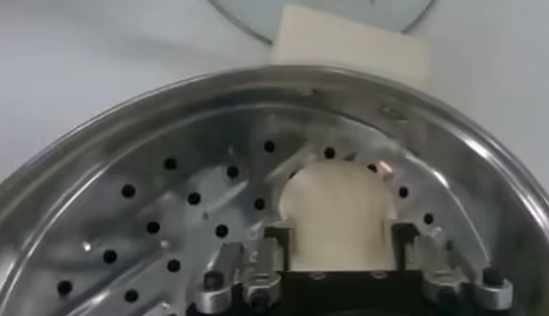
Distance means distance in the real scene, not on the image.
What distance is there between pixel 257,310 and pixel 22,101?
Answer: 305 mm.
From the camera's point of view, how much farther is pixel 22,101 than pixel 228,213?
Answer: 106 mm.
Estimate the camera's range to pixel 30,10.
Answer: 366 mm.
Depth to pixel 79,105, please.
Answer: 366 mm.
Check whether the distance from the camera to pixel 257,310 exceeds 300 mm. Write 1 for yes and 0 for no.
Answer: 0
